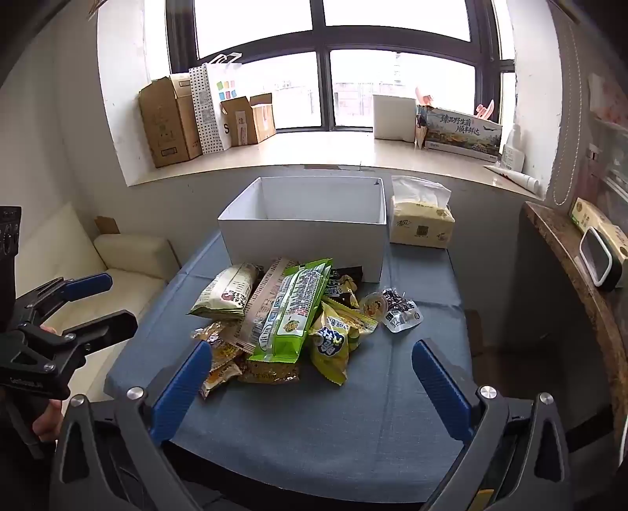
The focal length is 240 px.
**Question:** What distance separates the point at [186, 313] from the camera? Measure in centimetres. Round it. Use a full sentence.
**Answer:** The distance from the camera to the point at [186, 313] comes out to 40 cm.

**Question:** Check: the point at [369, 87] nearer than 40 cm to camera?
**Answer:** no

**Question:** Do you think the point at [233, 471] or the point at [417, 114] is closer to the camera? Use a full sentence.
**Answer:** The nearer to the camera, of the point at [233, 471] and the point at [417, 114], is the point at [233, 471].

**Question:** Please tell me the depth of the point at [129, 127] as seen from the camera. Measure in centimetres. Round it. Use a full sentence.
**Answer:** The camera sees the point at [129, 127] at a depth of 66 cm.

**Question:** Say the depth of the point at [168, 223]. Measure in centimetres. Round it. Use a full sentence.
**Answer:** From the viewpoint of this photo, the point at [168, 223] is 83 cm away.

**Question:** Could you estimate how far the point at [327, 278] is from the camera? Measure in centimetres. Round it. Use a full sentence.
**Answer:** The z-distance from the camera to the point at [327, 278] is 33 cm.

